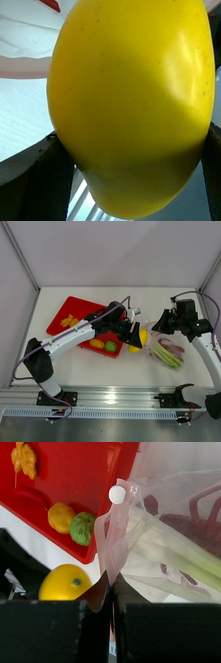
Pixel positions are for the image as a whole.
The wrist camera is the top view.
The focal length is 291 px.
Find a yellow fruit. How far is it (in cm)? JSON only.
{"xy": [132, 79], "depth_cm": 8.7}
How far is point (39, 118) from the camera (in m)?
0.329
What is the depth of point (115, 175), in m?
0.106
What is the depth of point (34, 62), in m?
0.317
